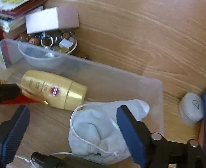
distance the white drawstring pouch located at (x=102, y=131) to the gold sunscreen bottle located at (x=54, y=89):
9.2 cm
the surface at (x=103, y=160) depth value:
14.6 cm
range to the surface at (x=36, y=150):
16.0 cm
the gold sunscreen bottle located at (x=54, y=89) depth:
19.7 cm
real distance the surface at (x=103, y=160) to the surface at (x=36, y=150):
8.7 cm
the surface at (x=47, y=23) or the surface at (x=110, y=59) in front:
The surface at (x=47, y=23)
the surface at (x=75, y=83)/the white drawstring pouch located at (x=102, y=131) closer to camera:
The white drawstring pouch located at (x=102, y=131)
the surface at (x=185, y=70) distance to camera:
24.9 cm
